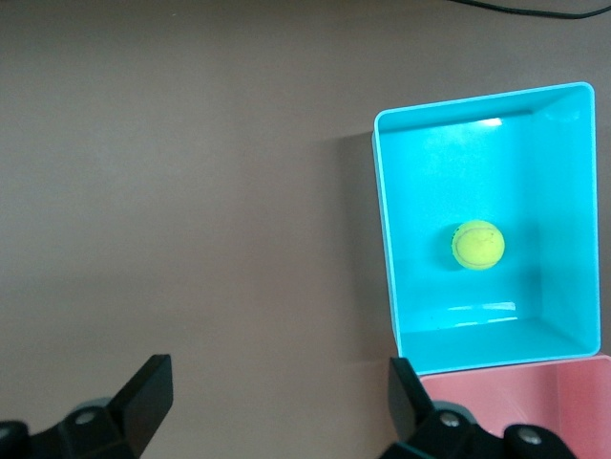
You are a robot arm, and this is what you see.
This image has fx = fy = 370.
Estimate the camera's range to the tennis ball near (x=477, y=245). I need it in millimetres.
About 466 mm.
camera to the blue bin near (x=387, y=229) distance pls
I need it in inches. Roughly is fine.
About 17 in.
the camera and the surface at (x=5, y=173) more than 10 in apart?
Yes.
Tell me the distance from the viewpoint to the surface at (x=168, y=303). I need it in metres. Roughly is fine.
About 0.55 m.
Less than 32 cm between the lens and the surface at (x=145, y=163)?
No.
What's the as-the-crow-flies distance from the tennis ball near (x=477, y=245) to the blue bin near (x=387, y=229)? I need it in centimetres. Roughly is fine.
About 13 cm.
